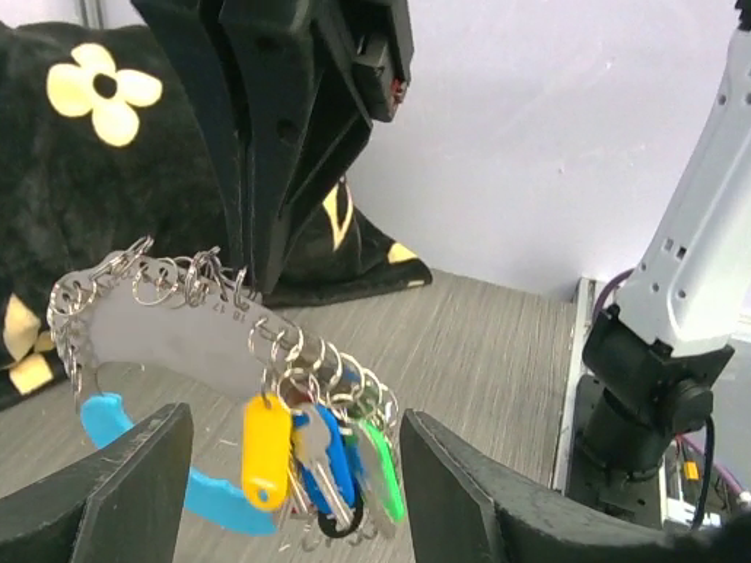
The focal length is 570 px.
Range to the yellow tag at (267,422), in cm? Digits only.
23.3
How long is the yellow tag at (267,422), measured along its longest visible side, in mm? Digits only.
48
